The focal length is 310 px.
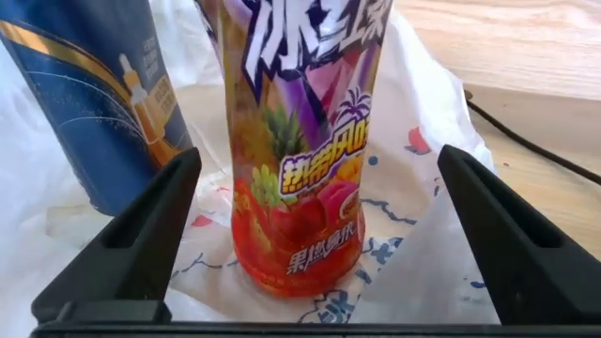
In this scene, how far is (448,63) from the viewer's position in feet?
1.069

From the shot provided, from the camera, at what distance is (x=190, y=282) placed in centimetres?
16.1

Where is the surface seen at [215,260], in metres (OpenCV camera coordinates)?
(-0.046, 0.050, 0.169)

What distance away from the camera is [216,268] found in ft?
0.547

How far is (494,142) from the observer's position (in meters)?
0.271

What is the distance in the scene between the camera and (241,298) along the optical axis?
6.17 inches

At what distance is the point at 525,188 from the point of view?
22.3cm

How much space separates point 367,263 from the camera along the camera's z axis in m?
0.168

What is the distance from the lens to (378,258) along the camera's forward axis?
0.170 meters

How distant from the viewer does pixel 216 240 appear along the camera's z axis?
7.10 inches
